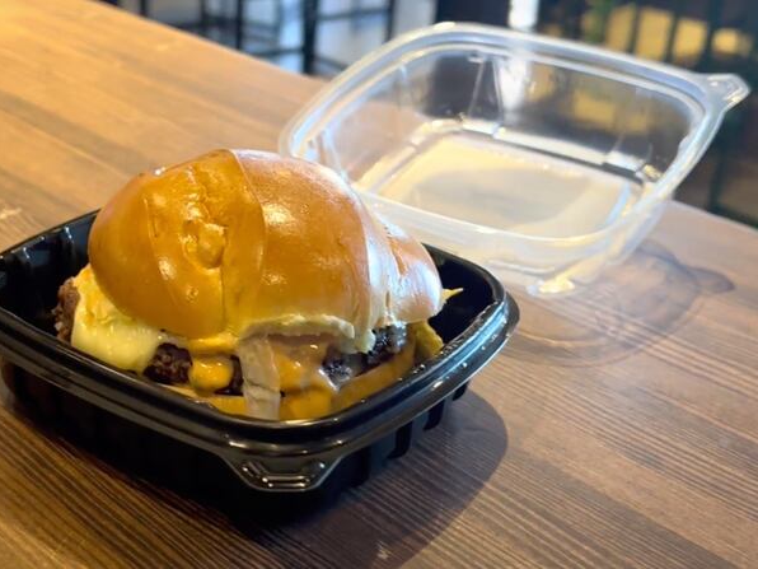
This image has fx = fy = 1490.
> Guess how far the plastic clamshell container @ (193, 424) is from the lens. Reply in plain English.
The camera sees the plastic clamshell container @ (193, 424) at a depth of 41.7 centimetres.
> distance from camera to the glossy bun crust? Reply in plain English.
From the lens, the glossy bun crust is about 43.8 centimetres away.
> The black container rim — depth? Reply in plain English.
The camera sees the black container rim at a depth of 41.4 centimetres.
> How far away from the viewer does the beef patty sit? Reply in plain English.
In this image, the depth of the beef patty is roughly 44.7 centimetres.
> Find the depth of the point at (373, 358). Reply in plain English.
Looking through the camera, the point at (373, 358) is about 45.7 centimetres away.
